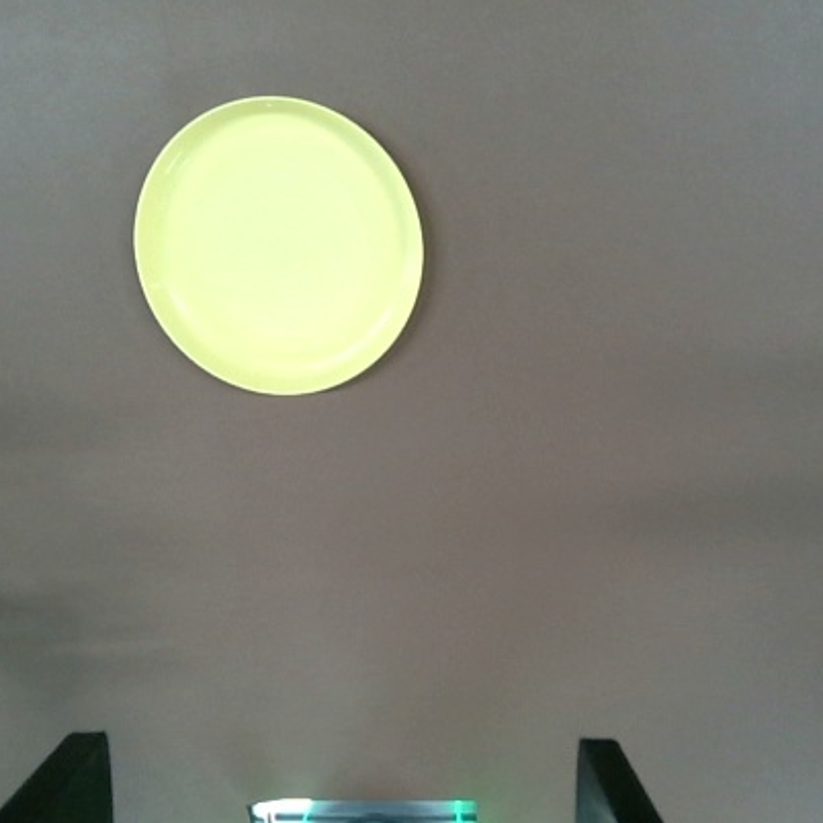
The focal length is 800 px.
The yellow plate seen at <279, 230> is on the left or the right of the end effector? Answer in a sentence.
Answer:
To center on the yellow plate seen at <279, 230>, the arm must translate left.
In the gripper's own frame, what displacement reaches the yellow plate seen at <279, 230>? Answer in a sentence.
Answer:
Using the gripper's own axes, the move from the fingertips to the yellow plate seen at <279, 230> is 6.7 cm left, 17.3 cm up and 37.3 cm forward.
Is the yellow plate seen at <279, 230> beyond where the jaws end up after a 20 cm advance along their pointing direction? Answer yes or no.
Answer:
Yes.
